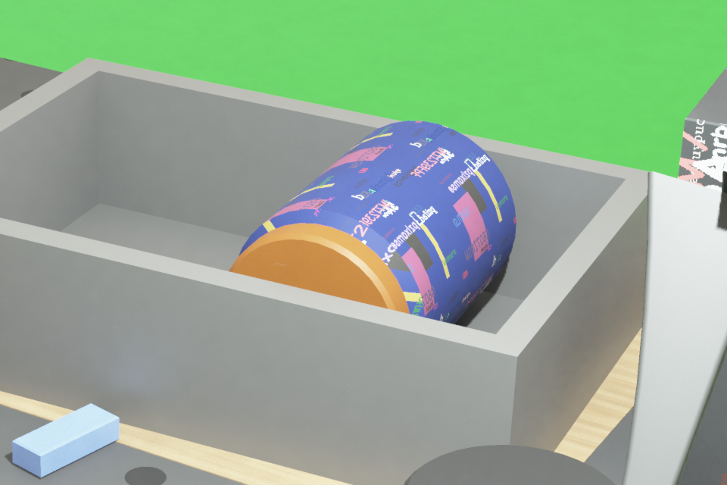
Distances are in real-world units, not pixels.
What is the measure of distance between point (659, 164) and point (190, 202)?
246.0cm

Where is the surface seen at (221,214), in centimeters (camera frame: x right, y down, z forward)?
(-7.1, -1.4, 108.8)

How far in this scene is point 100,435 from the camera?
0.897 metres

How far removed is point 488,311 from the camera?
3.365ft

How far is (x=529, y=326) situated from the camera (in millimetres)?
854

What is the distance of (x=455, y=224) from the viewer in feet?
3.093

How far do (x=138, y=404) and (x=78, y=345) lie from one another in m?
0.035

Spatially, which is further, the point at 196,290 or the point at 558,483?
the point at 196,290

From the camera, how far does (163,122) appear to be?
3.546 ft

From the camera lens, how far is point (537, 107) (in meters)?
3.685

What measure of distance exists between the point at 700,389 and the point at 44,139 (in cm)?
65.2

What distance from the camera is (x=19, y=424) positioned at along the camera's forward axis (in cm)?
91.7

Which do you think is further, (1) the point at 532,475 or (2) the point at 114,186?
(2) the point at 114,186

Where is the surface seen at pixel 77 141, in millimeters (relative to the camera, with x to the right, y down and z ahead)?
(-141, -50, 1080)

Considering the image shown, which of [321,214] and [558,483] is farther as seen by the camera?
[321,214]

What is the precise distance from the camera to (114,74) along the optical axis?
1.082 metres

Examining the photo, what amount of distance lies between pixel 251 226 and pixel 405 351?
0.249 metres
